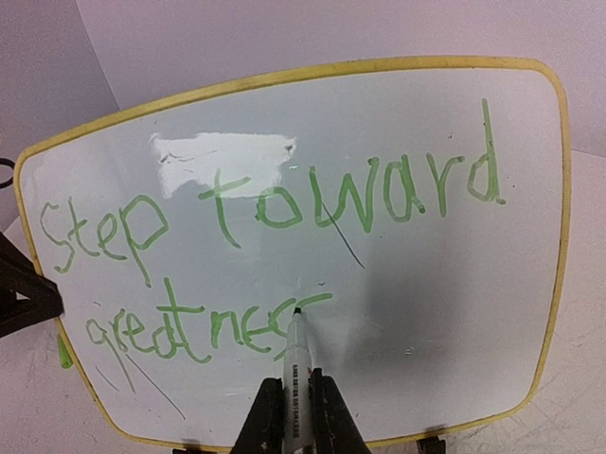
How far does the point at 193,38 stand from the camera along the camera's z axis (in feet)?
1.689

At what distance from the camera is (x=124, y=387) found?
17.1 cm

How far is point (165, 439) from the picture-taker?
183mm

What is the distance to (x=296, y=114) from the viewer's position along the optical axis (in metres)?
0.124

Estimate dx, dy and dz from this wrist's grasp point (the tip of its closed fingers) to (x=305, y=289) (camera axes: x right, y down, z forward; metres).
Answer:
(0.002, -0.024, 0.049)

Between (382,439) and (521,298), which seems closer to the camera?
(521,298)

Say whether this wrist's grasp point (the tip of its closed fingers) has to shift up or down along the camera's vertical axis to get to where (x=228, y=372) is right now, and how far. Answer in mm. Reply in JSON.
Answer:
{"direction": "down", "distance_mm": 26}

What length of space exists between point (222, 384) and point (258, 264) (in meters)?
0.077

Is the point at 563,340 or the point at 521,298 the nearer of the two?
the point at 521,298

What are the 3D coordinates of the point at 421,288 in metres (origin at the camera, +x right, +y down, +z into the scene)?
(0.058, 0.027, 0.139)

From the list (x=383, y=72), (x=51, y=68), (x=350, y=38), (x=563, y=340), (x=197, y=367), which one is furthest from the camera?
(x=51, y=68)

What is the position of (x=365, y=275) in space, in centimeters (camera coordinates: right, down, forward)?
(3.1, 2.1, 13.9)

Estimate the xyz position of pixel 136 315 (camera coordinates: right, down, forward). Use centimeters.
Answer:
(-8.4, 4.6, 15.5)

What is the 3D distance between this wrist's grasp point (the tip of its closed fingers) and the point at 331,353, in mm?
60

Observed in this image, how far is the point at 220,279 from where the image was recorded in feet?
0.477

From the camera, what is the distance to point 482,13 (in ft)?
1.066

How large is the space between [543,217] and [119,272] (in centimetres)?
21.2

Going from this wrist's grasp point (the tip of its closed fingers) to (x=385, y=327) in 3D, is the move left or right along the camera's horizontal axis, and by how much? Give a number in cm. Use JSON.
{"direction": "right", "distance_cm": 4.1}

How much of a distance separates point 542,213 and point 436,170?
6.2 centimetres

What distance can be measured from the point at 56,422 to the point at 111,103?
77.2 cm

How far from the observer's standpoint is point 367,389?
0.156 metres

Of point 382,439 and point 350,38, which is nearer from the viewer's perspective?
point 382,439

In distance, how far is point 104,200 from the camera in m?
0.140

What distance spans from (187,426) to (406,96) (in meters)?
0.221

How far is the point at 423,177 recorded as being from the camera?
0.415 feet

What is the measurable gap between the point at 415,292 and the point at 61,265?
0.188 meters

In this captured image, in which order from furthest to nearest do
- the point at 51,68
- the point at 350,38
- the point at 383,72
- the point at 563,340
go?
the point at 51,68
the point at 350,38
the point at 563,340
the point at 383,72
